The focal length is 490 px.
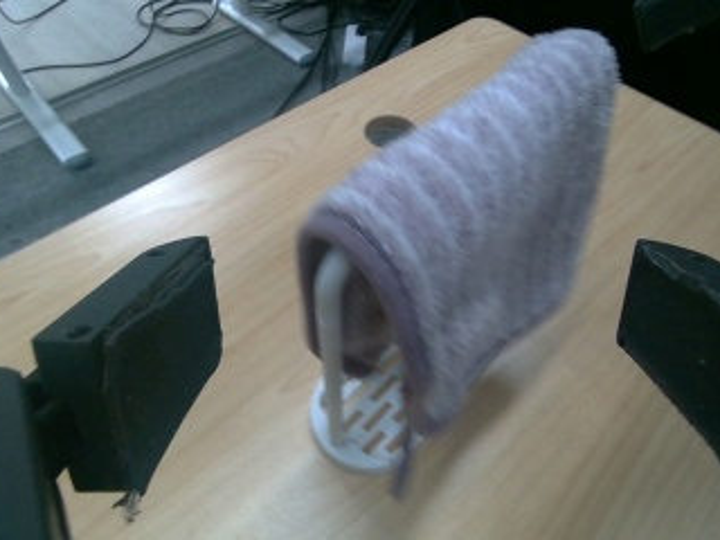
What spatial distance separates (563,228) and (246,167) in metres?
0.282

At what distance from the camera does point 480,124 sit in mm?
169

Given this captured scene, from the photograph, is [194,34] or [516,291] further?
[194,34]

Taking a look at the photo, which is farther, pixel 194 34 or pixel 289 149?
pixel 194 34

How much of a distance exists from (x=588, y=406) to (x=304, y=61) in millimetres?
1577

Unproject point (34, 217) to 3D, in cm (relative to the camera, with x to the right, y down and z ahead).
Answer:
(-78.0, -12.8, 121.0)

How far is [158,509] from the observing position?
0.856ft

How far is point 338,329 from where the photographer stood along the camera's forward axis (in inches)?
7.02

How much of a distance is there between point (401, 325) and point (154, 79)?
5.447 feet

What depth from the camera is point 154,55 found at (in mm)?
1640

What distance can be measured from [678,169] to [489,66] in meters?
0.220

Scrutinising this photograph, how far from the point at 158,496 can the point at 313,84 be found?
1491mm

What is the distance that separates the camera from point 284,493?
0.266m

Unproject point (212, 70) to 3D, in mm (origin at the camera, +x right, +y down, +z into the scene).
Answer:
(-474, -645, 1598)

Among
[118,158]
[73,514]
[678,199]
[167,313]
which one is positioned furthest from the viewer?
[118,158]

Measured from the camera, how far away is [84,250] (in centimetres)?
36.0

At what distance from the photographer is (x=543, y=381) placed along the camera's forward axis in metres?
0.307

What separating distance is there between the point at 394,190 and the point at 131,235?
0.281 meters

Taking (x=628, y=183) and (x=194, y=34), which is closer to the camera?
(x=628, y=183)

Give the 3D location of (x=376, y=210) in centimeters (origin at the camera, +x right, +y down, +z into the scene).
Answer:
(0.6, -1.8, 15.1)

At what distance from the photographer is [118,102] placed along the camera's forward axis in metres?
1.482

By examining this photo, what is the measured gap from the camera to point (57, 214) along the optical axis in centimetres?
121.5

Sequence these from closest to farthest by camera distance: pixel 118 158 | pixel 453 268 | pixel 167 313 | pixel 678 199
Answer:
pixel 167 313, pixel 453 268, pixel 678 199, pixel 118 158
